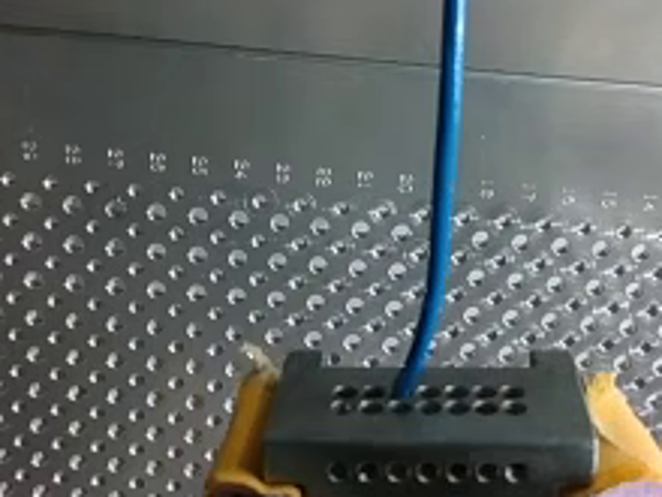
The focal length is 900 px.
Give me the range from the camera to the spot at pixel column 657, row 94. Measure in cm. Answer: 41.8 cm
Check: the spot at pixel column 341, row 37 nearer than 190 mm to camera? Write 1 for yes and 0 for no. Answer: 0
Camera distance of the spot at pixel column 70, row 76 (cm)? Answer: 44.0 cm
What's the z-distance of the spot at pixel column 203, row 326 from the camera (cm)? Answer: 47.1 cm
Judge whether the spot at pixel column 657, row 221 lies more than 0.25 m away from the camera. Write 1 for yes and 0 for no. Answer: 1
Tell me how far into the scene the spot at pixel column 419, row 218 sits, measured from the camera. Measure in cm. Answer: 44.4 cm
